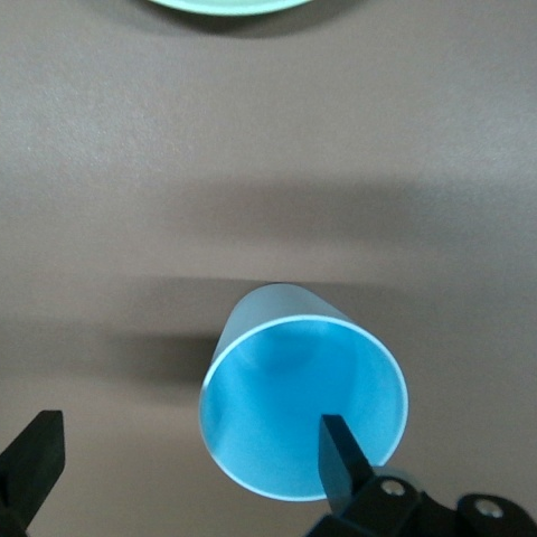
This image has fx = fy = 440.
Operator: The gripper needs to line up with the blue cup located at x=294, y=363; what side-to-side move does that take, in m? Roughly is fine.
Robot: 0.05 m to the right
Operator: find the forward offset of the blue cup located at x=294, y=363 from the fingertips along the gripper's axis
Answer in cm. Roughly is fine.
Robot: roughly 8 cm
